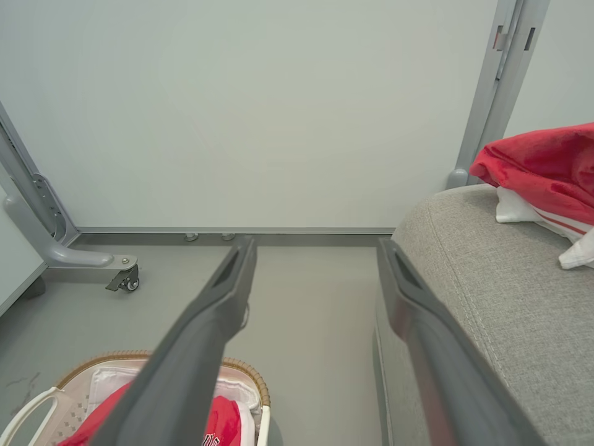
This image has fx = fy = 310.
- What's the difference between how far the surface at (266, 92) is and how far the grey seat @ (516, 310) is from the camera?
- About 349 mm.
- How far away from the viewer does the caster @ (124, 279) sit?
- About 692 mm.
- For this image, determine the depth of the surface at (469, 264).
- About 283 mm.
- How far is the caster @ (124, 279) from the grey seat @ (516, 310)?
- About 732 mm.
- Camera distance of the surface at (81, 308)?
- About 696 mm.
